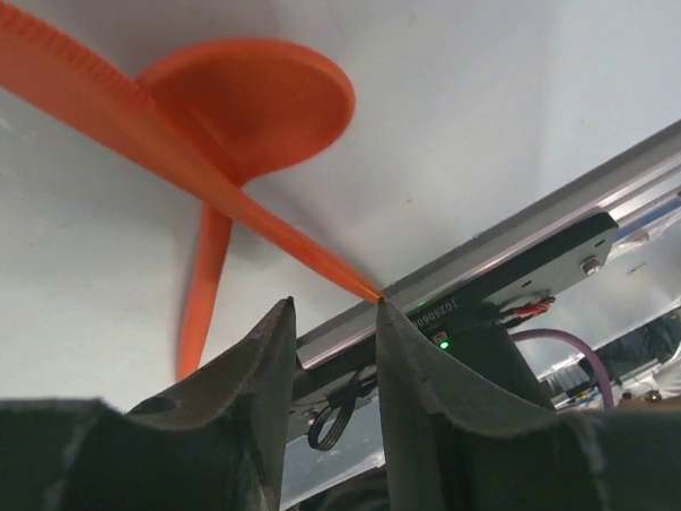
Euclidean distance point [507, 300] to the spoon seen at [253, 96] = 20.3 cm
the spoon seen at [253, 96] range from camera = 9.1 cm
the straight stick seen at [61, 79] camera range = 7.2 cm
